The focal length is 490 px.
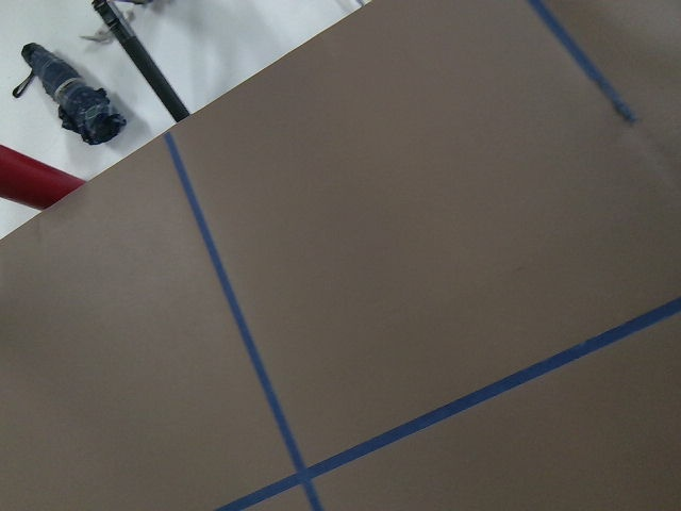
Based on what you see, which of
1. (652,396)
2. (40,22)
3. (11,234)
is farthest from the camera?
(40,22)

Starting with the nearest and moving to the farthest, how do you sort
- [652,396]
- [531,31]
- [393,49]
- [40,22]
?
[652,396]
[531,31]
[393,49]
[40,22]

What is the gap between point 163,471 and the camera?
1.599 ft

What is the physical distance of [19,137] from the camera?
0.775 m

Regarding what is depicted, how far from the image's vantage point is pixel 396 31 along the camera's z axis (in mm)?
505

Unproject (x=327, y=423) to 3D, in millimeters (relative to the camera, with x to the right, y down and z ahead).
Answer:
(-13, 149, 448)

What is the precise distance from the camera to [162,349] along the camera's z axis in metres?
0.514

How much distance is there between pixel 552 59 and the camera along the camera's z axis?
1.479 ft

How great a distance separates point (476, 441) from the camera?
1.340 ft

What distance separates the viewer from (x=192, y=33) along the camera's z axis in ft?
2.349

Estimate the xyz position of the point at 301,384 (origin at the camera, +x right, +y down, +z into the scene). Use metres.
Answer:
(-0.037, 0.118, 0.462)

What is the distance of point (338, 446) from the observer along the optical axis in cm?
44.1

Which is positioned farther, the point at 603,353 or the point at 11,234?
the point at 11,234

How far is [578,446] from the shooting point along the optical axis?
1.265ft

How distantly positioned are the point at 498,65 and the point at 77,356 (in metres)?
0.532

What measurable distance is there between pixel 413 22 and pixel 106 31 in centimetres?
51.8

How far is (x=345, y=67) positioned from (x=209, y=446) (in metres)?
0.404

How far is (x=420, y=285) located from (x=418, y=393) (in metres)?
0.094

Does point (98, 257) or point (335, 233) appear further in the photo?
point (98, 257)

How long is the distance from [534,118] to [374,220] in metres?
0.171

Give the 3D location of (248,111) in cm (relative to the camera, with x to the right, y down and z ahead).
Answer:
(-10.1, -16.0, 54.0)

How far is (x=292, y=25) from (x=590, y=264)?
0.496 m

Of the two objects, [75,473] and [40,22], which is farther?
[40,22]
